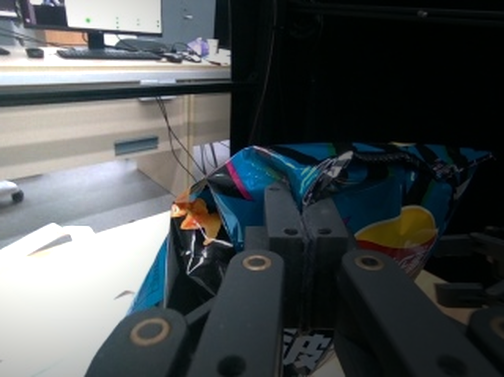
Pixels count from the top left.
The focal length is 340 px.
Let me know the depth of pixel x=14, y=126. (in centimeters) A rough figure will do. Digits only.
124

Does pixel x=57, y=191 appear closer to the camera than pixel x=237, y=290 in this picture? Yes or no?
no

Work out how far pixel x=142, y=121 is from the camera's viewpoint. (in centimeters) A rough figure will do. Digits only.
153

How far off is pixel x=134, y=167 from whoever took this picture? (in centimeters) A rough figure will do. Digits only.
219

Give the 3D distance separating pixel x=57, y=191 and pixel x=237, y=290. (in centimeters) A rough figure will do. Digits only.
205

